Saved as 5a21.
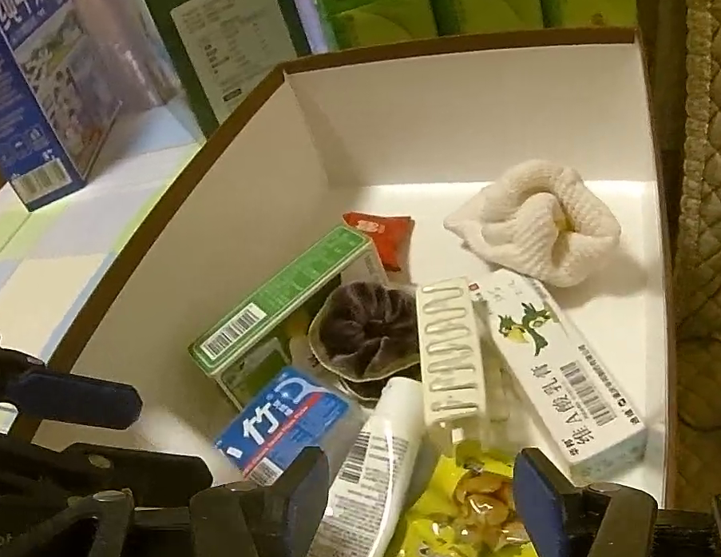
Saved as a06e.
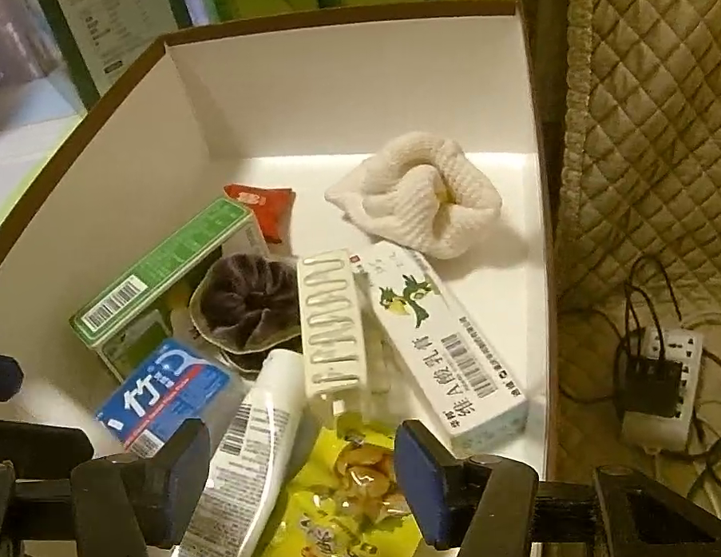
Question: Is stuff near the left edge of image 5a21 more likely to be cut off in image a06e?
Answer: yes

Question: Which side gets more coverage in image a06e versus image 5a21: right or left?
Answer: right

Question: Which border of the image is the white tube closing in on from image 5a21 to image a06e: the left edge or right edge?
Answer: left edge

